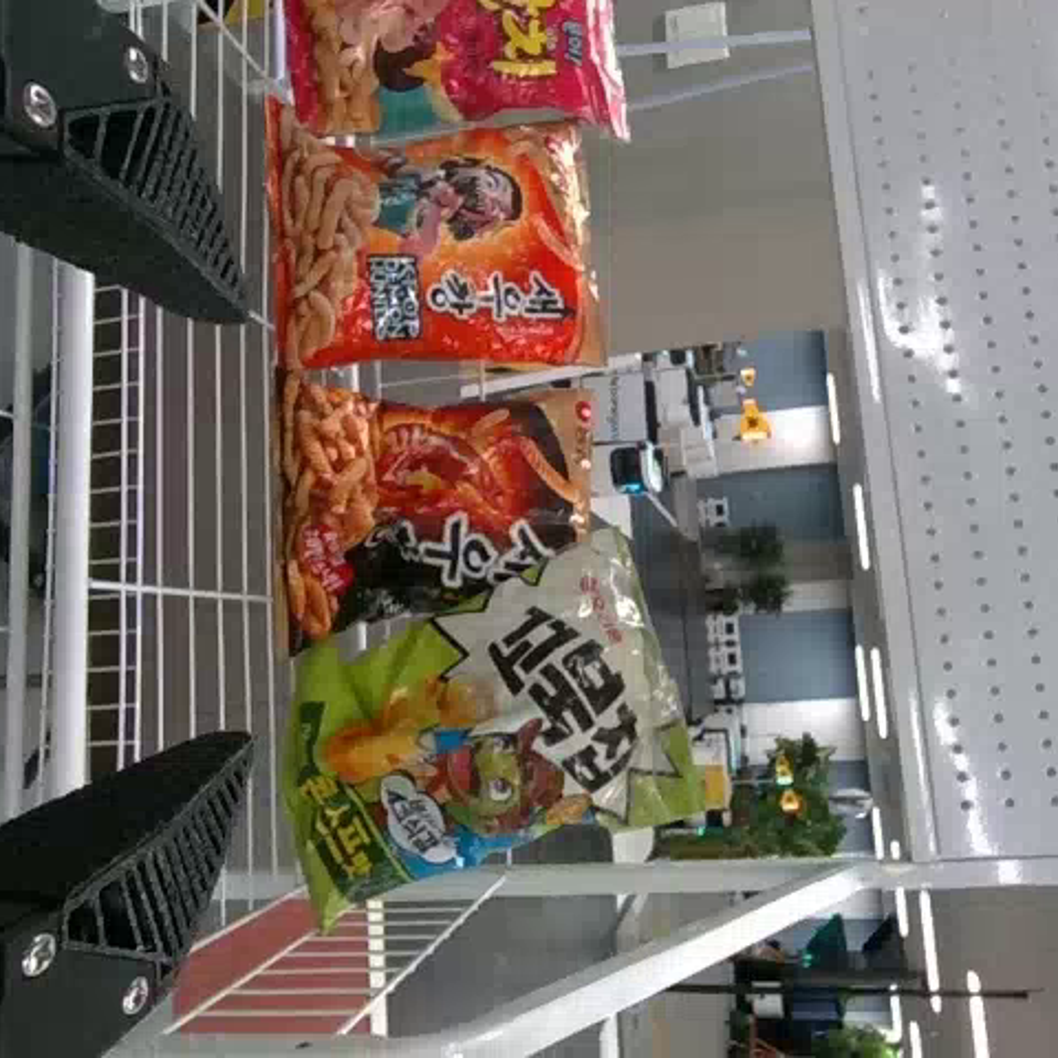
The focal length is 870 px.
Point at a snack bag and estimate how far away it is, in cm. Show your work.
Position in the image: (516, 717)
Endpoints: (286, 784), (663, 667)
Apparent size = √((663 − 286)² + (784 − 667)²) = 395 px
Physical size ≈ 21.8 cm
Distance from the camera = focal length × physical size ÷ apparent size = 870 × 21.8 ÷ 395 = 48.0 cm
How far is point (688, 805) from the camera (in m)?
0.491
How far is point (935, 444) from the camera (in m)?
0.524
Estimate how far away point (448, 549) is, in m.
0.500
